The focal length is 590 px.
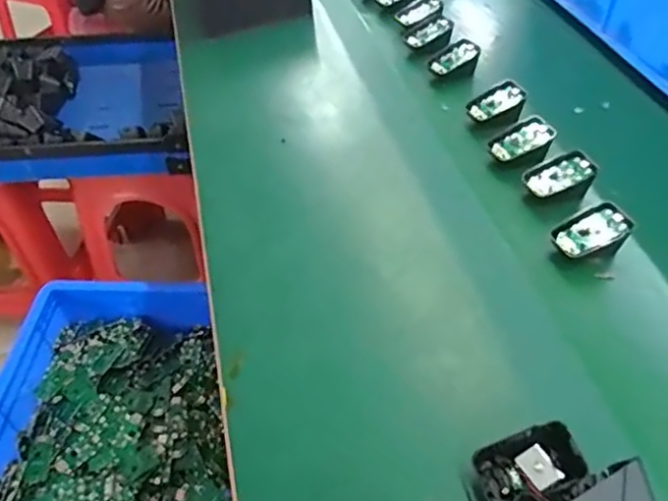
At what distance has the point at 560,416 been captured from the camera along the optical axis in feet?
1.652

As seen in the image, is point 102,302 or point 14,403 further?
point 102,302

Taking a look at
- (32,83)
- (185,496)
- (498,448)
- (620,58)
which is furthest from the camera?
(32,83)

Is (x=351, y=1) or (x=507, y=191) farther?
(x=351, y=1)

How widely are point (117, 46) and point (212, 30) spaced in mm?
607

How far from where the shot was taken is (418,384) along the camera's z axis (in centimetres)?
53.6

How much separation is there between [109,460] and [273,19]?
2.383 feet

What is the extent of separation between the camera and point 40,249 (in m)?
1.415

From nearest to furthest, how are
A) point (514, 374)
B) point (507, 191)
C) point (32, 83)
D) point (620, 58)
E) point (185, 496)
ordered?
point (514, 374) < point (507, 191) < point (185, 496) < point (620, 58) < point (32, 83)

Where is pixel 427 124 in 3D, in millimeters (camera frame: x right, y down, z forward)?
(121, -163, 779)

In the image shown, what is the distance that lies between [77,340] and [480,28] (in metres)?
0.910

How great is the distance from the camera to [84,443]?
0.799m

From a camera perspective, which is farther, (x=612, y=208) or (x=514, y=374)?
(x=612, y=208)

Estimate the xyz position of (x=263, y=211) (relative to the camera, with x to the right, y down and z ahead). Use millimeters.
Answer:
(-77, -42, 640)

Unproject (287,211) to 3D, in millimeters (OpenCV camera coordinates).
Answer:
(-52, -42, 642)

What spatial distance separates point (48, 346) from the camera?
0.884 meters

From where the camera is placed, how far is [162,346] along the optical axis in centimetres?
92.0

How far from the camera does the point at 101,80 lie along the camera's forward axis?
1.389m

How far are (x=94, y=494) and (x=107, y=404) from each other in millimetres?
134

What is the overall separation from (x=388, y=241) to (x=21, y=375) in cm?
56.7

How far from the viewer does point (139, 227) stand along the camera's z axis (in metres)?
1.647

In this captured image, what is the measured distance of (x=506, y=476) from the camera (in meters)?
0.419

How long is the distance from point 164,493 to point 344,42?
2.363 ft
